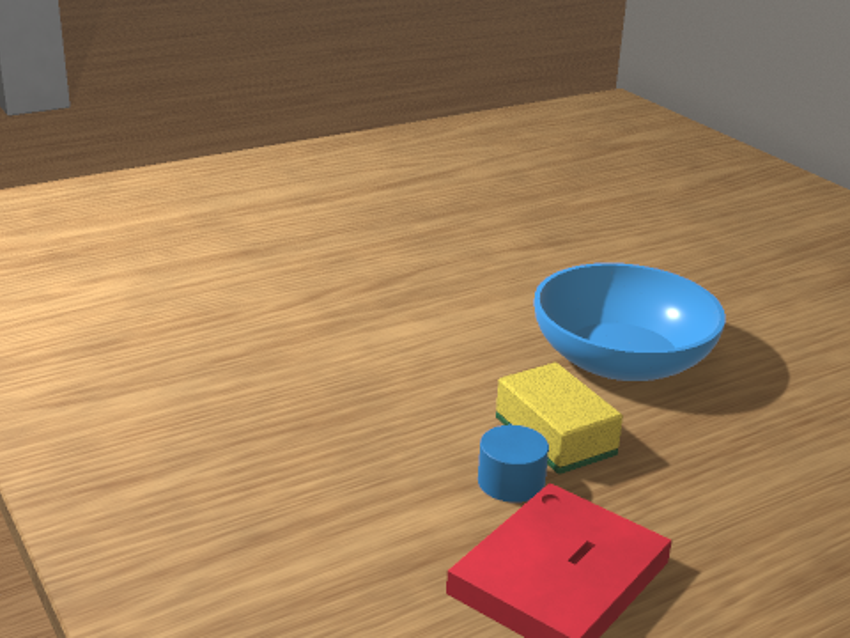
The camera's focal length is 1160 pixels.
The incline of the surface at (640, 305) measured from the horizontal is 46°.
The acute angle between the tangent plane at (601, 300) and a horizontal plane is 48°.
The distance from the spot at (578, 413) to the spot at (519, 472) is 8.0 cm.
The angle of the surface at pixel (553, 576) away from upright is 90°.
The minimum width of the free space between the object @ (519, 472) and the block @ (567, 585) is 1.0 cm.
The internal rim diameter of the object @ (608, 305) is 15.8 cm.
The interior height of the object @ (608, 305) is 4.6 cm.
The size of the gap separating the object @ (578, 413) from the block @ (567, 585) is 3.9 cm.
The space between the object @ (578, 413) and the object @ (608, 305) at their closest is 2.4 cm.
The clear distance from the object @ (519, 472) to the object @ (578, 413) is 1.1 cm.
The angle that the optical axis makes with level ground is 29°.
